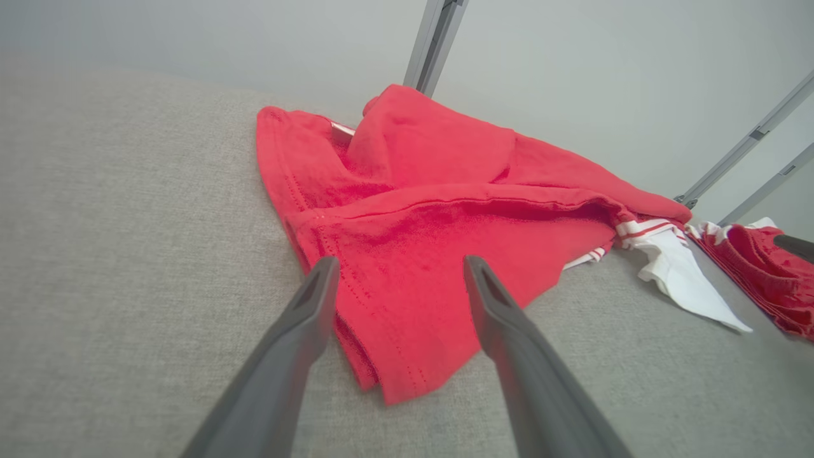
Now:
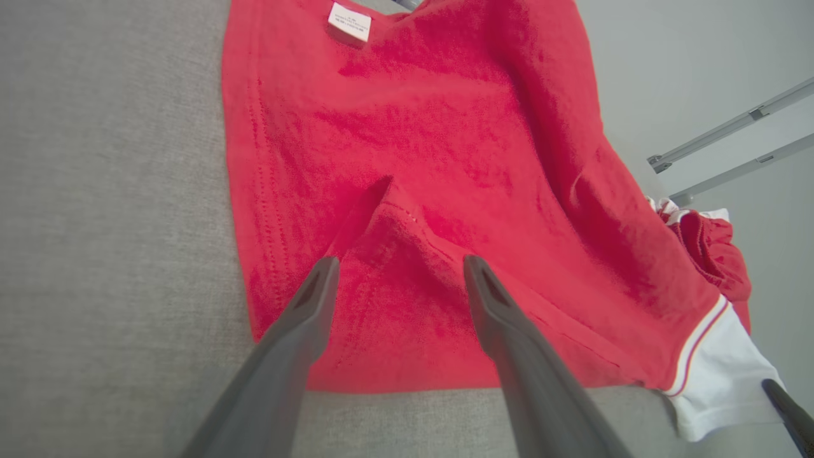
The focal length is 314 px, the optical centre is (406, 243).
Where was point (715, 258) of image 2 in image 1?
[780, 263]
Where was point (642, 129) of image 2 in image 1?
[654, 176]
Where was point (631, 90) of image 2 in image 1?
[628, 146]
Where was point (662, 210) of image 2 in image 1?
[705, 231]
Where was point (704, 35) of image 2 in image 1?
[674, 86]
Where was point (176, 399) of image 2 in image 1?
[339, 436]
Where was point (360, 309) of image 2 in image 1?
[466, 346]
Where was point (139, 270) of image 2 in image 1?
hidden
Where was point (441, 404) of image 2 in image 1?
hidden
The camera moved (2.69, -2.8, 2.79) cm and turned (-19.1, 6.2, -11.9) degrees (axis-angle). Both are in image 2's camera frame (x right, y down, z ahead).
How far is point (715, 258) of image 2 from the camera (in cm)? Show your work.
In image 1: (780, 263)
Lens distortion: too large to triangulate
Depth ≈ 34.3 cm
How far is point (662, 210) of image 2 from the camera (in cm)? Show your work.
In image 1: (705, 231)
Lens distortion: too large to triangulate
Depth ≈ 35.4 cm
